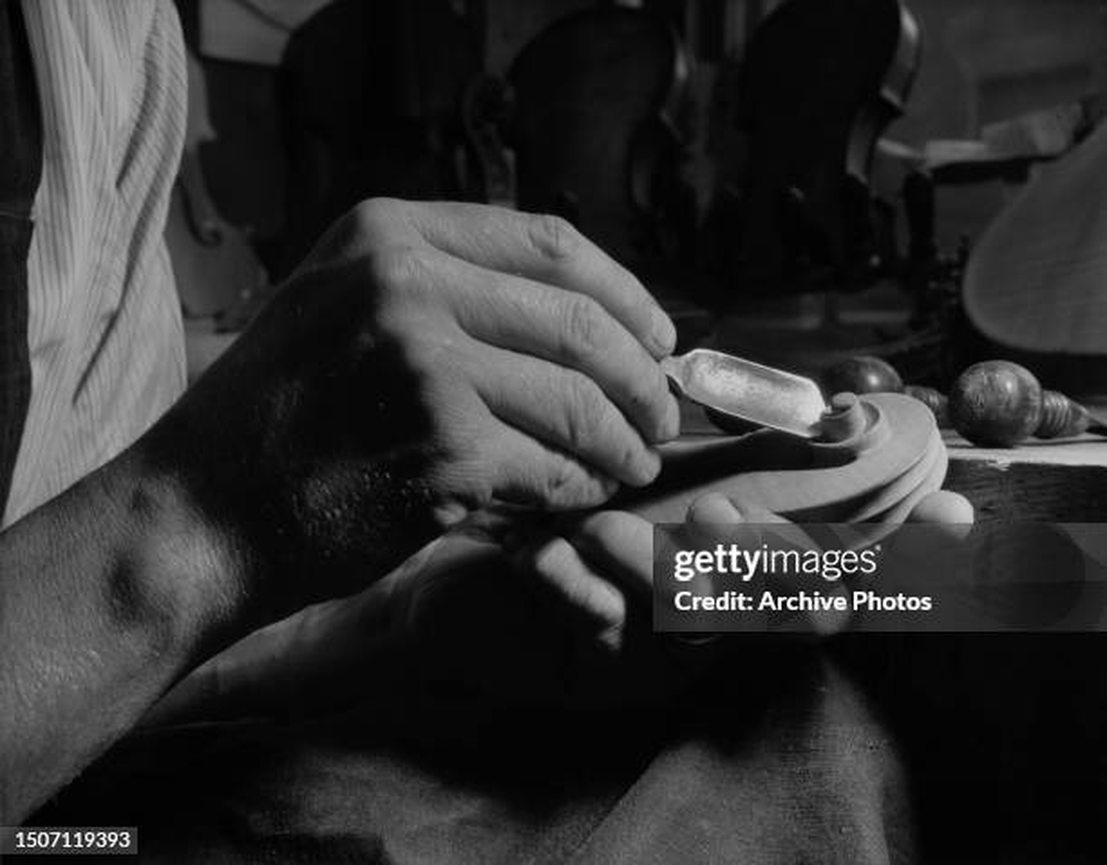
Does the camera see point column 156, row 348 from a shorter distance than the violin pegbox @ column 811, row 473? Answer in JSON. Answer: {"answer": false}
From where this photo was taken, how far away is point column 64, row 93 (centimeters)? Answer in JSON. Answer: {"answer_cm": 53.8}
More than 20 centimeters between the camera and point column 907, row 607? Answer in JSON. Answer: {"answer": true}
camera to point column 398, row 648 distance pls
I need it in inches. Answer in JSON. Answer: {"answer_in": 20.7}
